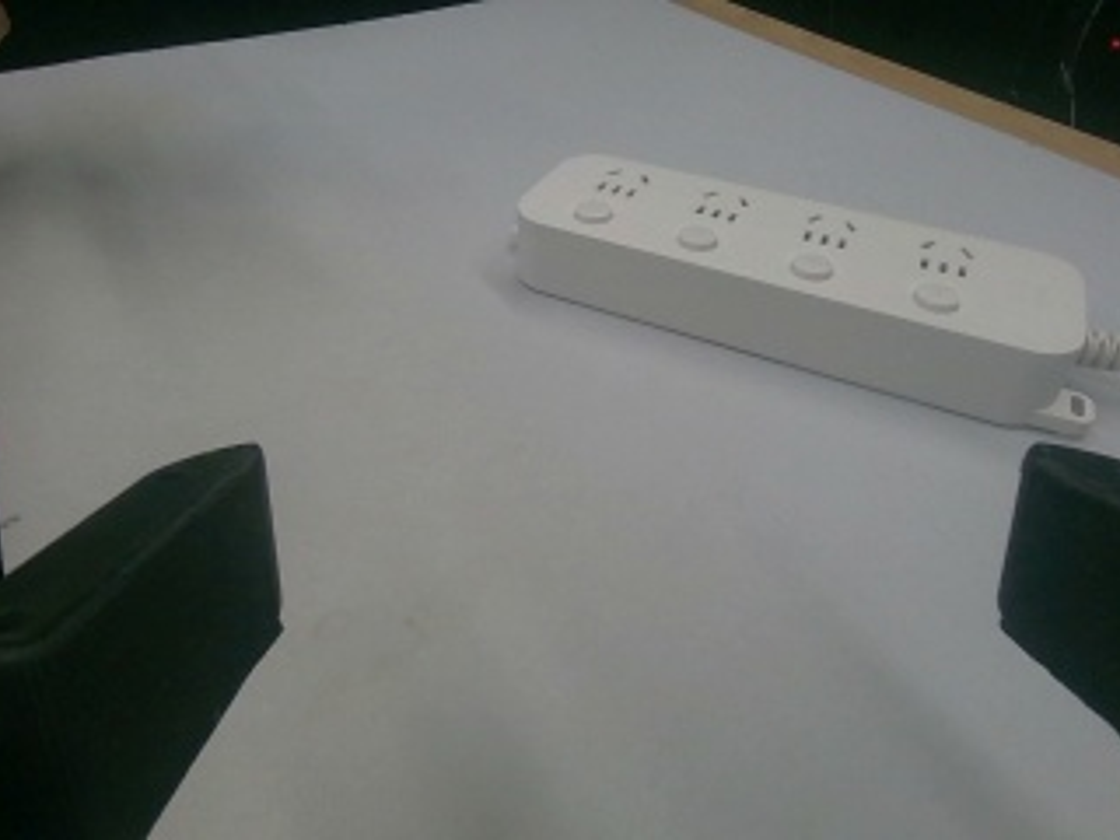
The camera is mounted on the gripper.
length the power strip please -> 19.1 cm.
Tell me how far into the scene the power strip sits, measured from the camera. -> 24.6 cm.
